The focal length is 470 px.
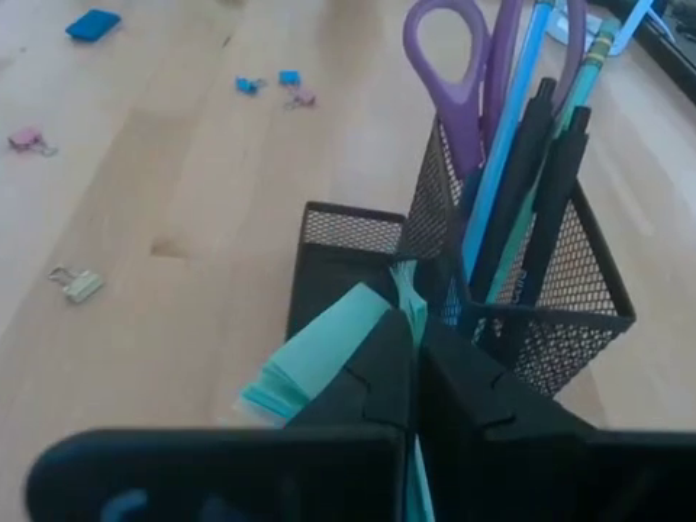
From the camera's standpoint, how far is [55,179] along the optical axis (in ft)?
0.907

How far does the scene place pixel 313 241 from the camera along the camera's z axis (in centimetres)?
25.0

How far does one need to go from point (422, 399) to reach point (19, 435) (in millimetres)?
177

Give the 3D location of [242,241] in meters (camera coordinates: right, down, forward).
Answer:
(-0.058, -0.011, 0.266)

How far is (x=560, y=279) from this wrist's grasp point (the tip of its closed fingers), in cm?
9.9

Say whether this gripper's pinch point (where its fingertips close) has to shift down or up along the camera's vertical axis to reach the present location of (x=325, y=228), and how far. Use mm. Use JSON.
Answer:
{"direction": "up", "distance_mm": 35}

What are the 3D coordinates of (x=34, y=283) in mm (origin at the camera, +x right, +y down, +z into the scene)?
(-150, 11, 229)

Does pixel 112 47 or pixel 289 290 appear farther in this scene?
pixel 112 47

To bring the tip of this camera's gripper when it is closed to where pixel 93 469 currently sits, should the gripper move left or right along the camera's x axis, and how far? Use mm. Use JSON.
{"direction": "left", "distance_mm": 34}

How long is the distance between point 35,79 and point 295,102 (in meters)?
0.183

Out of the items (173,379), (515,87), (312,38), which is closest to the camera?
(515,87)

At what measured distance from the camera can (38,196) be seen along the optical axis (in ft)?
0.874

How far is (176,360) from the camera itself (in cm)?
21.3

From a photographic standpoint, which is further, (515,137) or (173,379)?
(173,379)

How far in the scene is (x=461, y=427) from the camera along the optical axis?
63 millimetres

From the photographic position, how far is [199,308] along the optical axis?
0.766 feet

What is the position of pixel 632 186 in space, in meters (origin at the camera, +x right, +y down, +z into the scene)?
(0.228, -0.060, 0.364)

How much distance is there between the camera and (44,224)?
25.4cm

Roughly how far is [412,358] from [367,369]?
1.1 centimetres

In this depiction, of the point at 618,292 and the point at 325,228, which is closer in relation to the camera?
the point at 618,292

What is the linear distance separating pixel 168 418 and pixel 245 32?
0.363 m

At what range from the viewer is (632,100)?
18.23 inches

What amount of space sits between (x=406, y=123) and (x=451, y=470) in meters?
0.337

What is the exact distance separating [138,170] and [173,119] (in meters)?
0.059

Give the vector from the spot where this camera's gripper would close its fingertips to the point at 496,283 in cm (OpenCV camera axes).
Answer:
(4.4, -0.9, 7.6)

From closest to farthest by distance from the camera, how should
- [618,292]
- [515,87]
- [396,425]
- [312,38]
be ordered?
[396,425] → [618,292] → [515,87] → [312,38]

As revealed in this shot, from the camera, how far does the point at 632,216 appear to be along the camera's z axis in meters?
0.337
